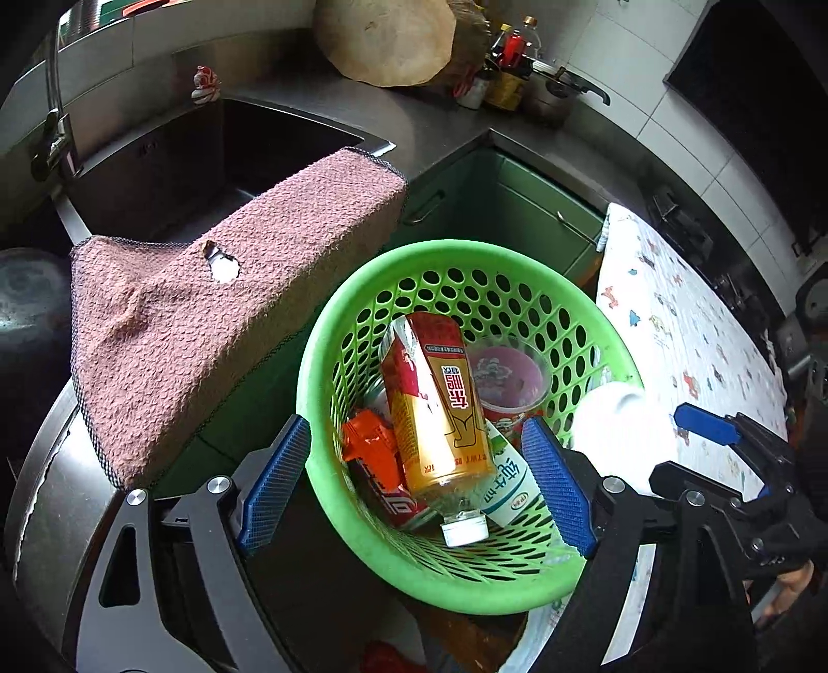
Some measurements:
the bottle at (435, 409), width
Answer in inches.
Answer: 2.5 in.
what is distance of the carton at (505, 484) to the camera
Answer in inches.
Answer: 10.5 in.
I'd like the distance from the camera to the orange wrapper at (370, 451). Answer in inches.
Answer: 8.6 in.
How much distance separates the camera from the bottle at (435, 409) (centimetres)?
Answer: 21.2 cm.
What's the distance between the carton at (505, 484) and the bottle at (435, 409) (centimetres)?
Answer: 12.6 cm.
